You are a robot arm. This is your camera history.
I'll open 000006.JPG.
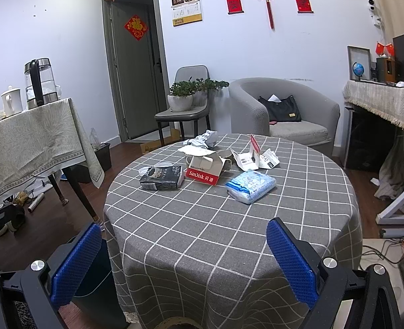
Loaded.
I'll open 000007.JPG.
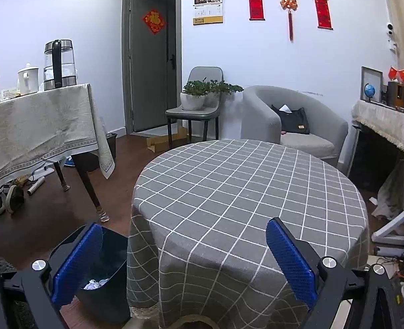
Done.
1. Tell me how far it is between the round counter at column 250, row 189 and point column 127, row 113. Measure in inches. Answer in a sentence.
A string stretched from the round counter at column 250, row 189 to point column 127, row 113 would measure 99.9 inches.
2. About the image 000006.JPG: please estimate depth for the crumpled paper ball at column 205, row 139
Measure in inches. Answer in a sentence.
The picture puts the crumpled paper ball at column 205, row 139 at a depth of 19.6 inches.
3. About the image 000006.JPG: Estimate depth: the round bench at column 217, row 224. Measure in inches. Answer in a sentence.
From where the picture was taken, the round bench at column 217, row 224 is about 10.5 inches away.
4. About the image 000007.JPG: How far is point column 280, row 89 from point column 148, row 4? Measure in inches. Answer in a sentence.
The 3D distance between point column 280, row 89 and point column 148, row 4 comes to 86.2 inches.
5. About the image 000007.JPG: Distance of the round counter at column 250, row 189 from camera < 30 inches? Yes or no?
yes
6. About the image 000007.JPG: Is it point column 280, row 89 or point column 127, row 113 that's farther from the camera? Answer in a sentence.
From the camera's viewpoint, the farther of point column 280, row 89 and point column 127, row 113 is point column 127, row 113.
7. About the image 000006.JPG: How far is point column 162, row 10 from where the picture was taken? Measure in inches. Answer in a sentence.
The estimated depth of point column 162, row 10 from the camera is 65.6 inches.
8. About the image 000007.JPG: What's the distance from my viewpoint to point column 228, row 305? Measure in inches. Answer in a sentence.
The range from the camera to point column 228, row 305 is 10.0 inches.
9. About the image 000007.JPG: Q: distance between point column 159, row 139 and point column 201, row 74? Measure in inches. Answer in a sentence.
The real-world distance between point column 159, row 139 and point column 201, row 74 is approximately 31.2 inches.
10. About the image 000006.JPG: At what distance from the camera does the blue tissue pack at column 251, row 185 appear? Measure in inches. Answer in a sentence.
The blue tissue pack at column 251, row 185 appears at a camera distance of 12.4 inches.
